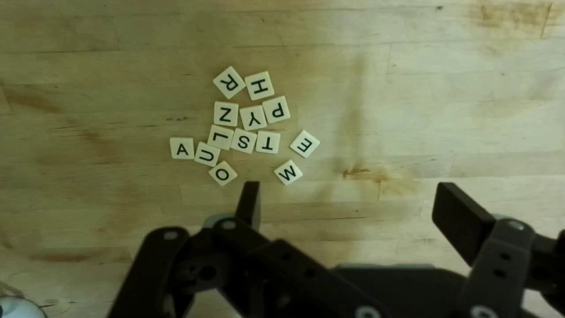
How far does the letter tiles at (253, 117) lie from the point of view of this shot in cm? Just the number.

25.8

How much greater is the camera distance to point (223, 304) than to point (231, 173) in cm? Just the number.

8.1

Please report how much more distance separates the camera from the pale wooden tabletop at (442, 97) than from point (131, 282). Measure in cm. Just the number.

16.8

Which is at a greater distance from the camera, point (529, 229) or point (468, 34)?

point (468, 34)

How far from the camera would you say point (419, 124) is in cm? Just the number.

26.5

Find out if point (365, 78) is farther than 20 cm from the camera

yes

